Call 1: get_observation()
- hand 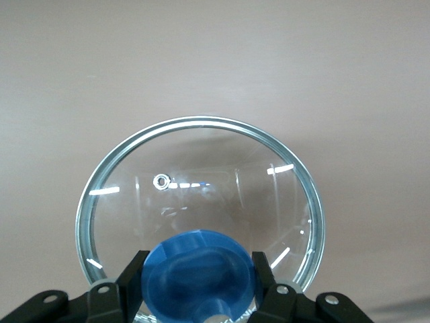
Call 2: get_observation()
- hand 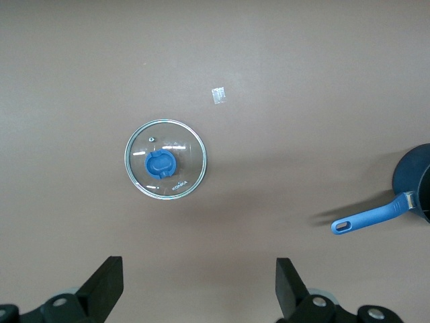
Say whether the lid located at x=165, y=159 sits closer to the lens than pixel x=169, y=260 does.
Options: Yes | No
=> Yes
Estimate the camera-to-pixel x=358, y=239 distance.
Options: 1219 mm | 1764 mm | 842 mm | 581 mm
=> 581 mm
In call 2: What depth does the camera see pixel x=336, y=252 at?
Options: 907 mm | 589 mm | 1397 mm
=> 589 mm
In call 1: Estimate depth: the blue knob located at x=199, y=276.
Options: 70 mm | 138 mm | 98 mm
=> 138 mm
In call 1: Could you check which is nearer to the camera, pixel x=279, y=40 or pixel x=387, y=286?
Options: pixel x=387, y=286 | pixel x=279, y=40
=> pixel x=279, y=40
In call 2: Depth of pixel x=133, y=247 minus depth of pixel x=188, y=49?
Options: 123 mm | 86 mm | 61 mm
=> 86 mm
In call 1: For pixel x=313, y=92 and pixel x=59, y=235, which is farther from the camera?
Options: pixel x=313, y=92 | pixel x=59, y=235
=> pixel x=59, y=235
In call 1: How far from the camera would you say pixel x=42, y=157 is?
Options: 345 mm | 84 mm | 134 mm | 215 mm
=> 345 mm
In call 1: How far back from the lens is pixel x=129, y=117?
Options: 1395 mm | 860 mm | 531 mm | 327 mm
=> 327 mm
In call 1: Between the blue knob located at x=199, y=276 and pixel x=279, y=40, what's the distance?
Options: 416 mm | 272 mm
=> 272 mm
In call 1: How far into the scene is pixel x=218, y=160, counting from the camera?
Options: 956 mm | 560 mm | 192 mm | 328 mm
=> 328 mm
